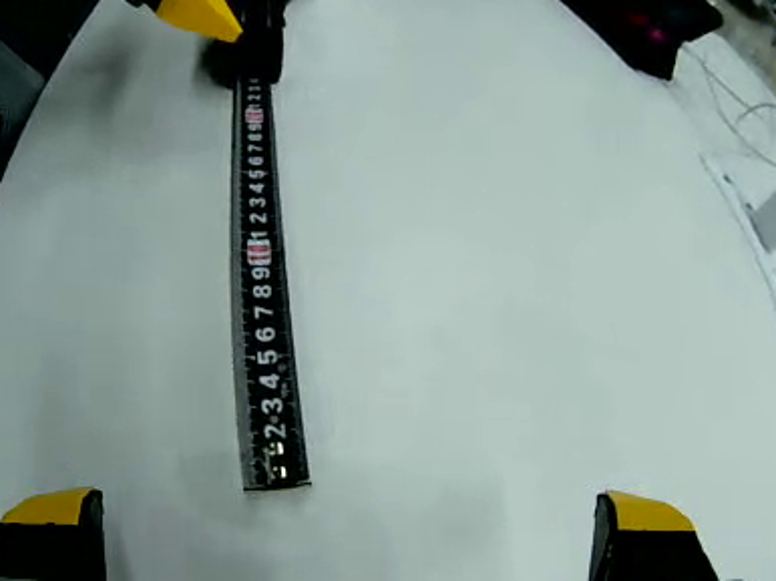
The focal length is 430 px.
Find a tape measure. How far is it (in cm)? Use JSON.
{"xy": [274, 453], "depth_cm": 14.7}
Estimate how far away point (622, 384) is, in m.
0.179
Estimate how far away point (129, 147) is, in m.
0.226
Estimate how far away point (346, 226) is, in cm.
20.7
